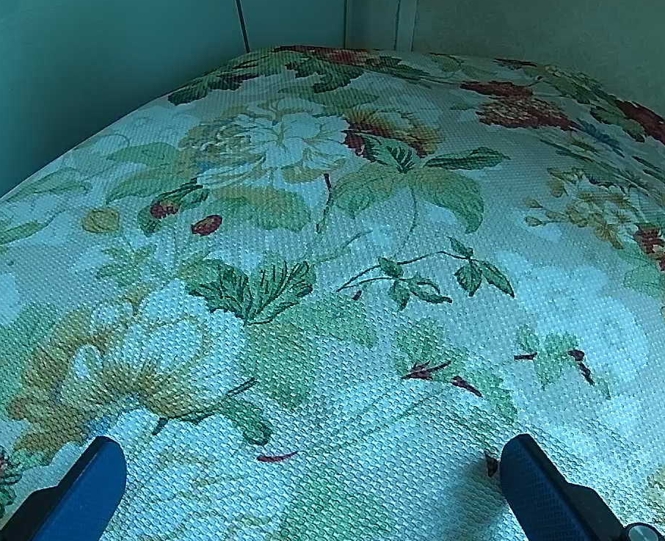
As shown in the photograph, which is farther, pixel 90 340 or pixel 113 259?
pixel 113 259

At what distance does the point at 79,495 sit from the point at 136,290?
0.09m

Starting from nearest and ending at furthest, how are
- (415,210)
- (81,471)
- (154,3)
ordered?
(81,471) < (415,210) < (154,3)

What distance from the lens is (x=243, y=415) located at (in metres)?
0.12

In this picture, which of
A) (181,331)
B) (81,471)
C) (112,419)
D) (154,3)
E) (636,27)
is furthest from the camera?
(636,27)

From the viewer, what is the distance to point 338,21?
19.94 inches

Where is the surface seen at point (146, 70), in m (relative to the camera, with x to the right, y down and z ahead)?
(-0.153, -0.173, 0.333)

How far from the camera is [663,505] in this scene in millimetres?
102

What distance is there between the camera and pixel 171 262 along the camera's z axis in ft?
0.54

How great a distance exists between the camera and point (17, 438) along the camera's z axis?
11.2 cm

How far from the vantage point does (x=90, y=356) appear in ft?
0.44

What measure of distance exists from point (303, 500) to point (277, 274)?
8.1 cm

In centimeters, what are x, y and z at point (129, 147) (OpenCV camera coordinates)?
(-11.1, -7.1, 22.8)

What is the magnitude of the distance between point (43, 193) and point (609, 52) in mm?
518

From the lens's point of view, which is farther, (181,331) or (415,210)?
(415,210)

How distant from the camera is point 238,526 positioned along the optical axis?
102 mm

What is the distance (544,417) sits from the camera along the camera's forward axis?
12.6 centimetres

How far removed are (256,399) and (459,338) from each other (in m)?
0.07

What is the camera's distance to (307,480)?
112 mm

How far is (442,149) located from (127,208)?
0.16 meters

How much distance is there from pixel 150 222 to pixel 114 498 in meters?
0.12

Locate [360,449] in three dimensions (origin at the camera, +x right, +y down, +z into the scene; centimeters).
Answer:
(0.8, 5.0, 11.9)
